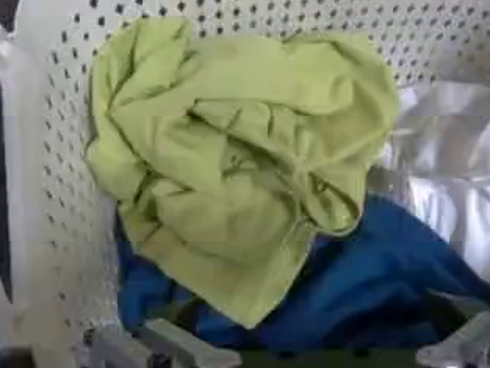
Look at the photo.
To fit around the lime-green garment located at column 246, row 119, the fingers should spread 18 centimetres.
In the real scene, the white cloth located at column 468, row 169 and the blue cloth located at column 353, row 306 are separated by 12 centimetres, point to point.
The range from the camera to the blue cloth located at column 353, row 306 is 33 centimetres.
